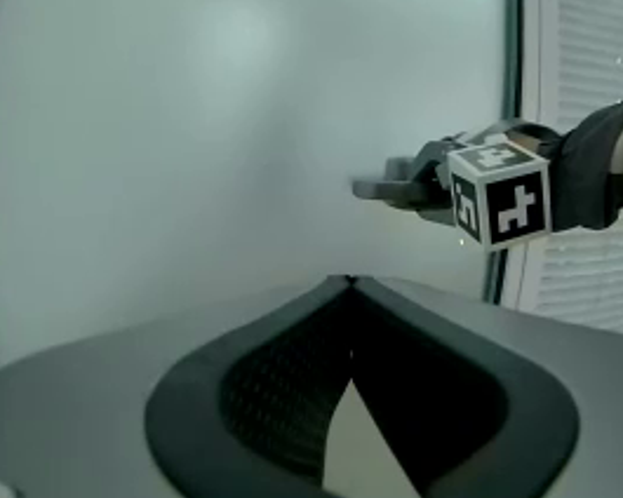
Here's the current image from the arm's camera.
Question: I want to know how far the frosted pane seen at (231, 15) is from point (203, 163). In centimetres, please.
Answer: 20.3 centimeters

Question: Could you work out the distance between point (414, 5) and point (551, 226) in centimetres?
Answer: 33.2 centimeters

Question: How far apart are point (431, 120) and point (490, 212) in real space, point to point in centimetres?
Answer: 22.3 centimeters

